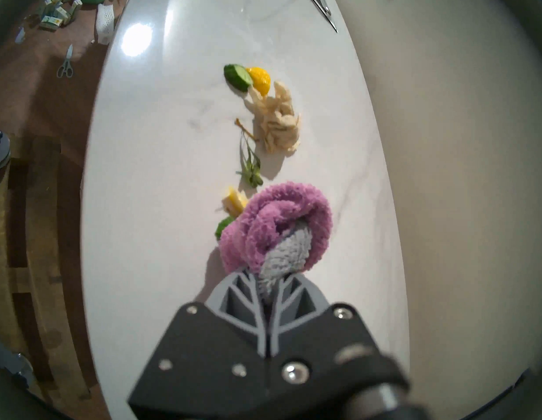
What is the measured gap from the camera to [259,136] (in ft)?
0.632

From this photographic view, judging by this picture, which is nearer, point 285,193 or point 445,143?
point 285,193

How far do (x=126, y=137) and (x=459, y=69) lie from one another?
3.727ft

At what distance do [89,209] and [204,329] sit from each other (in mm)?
76

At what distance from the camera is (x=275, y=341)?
0.061 m

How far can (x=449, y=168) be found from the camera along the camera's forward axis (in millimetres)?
730

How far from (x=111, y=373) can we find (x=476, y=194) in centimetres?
102.9

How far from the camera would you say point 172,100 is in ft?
0.421

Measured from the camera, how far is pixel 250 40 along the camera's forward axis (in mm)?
210

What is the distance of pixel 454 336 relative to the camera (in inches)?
27.28

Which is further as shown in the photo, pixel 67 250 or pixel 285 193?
pixel 67 250

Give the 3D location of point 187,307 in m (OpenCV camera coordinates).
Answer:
(-0.029, 0.034, 0.070)

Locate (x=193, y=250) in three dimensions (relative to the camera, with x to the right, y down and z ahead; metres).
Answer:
(-0.046, 0.024, 0.124)

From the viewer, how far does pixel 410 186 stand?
824mm

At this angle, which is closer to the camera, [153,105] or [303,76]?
[153,105]

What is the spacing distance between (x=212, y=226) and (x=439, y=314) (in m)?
1.023

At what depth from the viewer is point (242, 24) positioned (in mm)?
205
